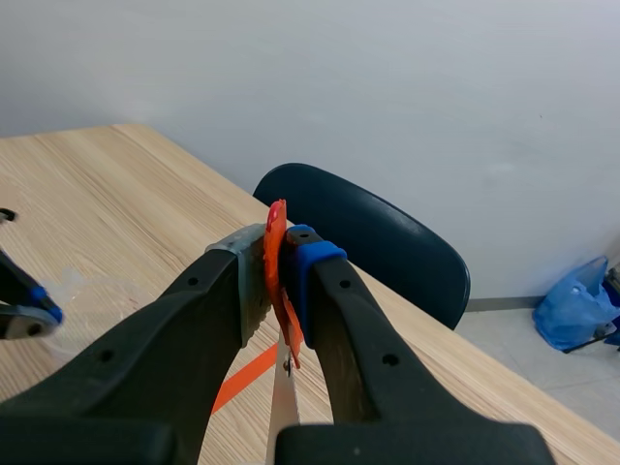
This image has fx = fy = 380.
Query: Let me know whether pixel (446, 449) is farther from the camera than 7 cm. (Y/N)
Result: N
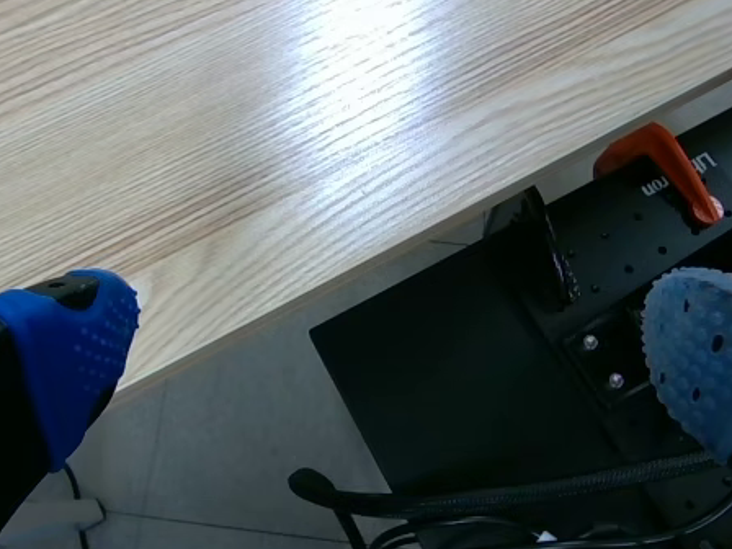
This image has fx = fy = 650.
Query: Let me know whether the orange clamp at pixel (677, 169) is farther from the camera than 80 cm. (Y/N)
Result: N
